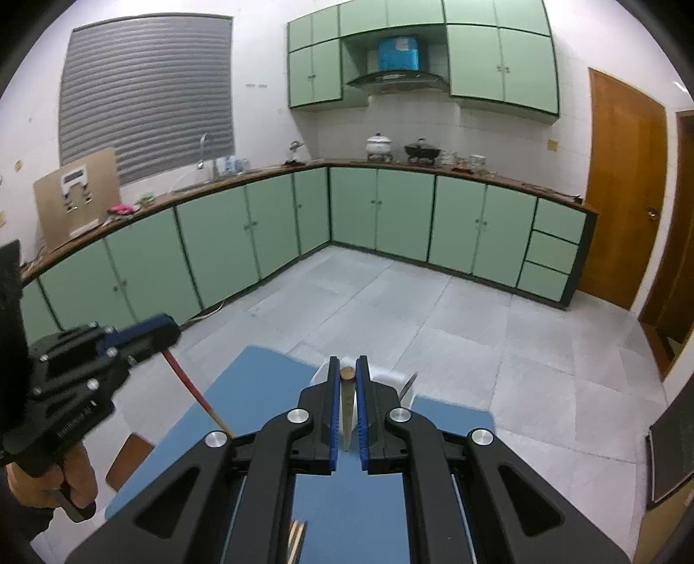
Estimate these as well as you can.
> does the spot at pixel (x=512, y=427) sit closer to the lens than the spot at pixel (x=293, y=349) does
yes
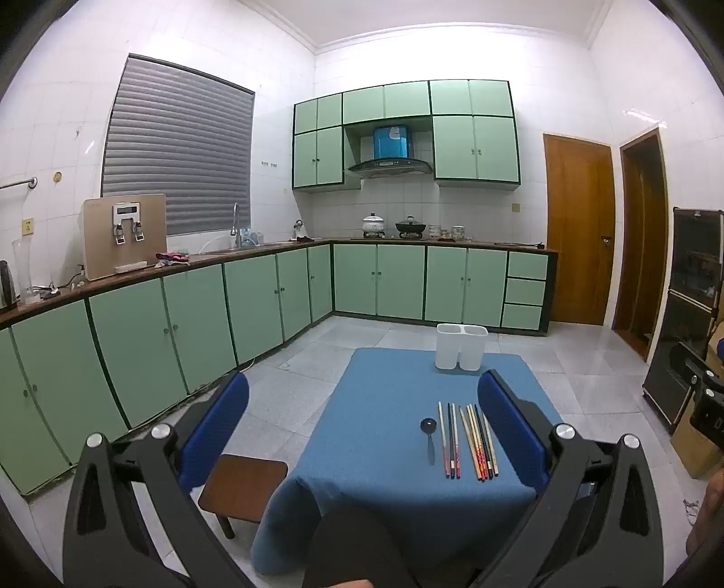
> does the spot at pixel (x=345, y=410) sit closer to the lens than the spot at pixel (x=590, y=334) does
yes
